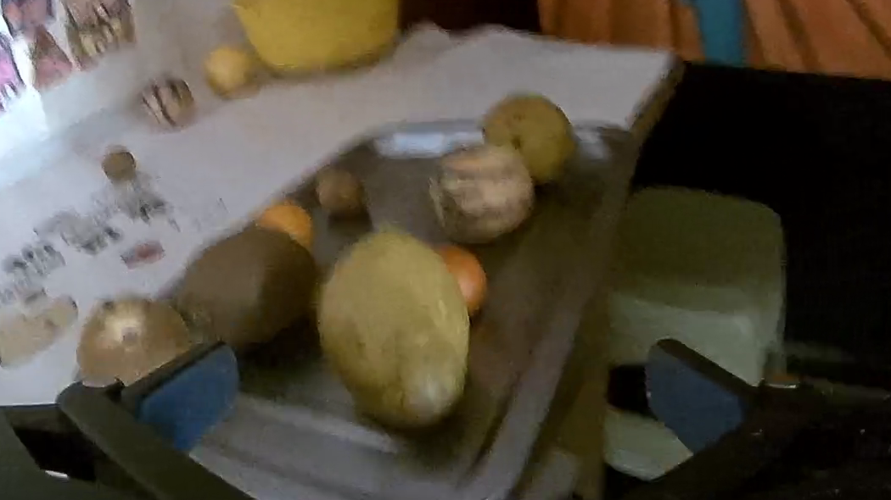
1. Next, the distance between the large brown fruit located at (483, 187) and the yellow bowl located at (313, 27).
385 millimeters.
2. Can I get the width of the large brown fruit located at (483, 187)?
49 millimeters.
3. Can you tell how far the yellow bowl located at (313, 27) is from the camera?
612 millimeters.
4. Could you estimate how far the large brown fruit located at (483, 187) is from the camera?
295 millimeters.
